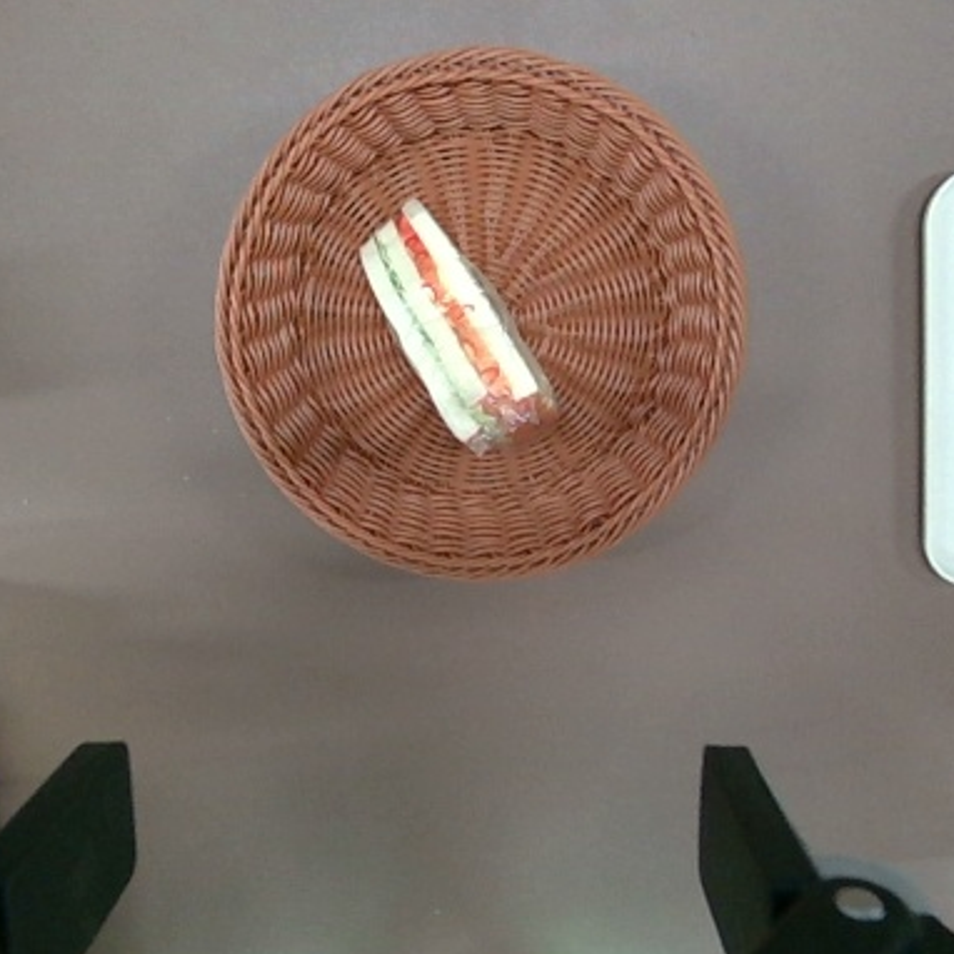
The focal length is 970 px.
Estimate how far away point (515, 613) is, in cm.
63.5
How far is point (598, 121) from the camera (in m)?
0.516
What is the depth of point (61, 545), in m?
0.618
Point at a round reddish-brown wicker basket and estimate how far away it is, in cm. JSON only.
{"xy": [570, 193], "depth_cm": 55.8}
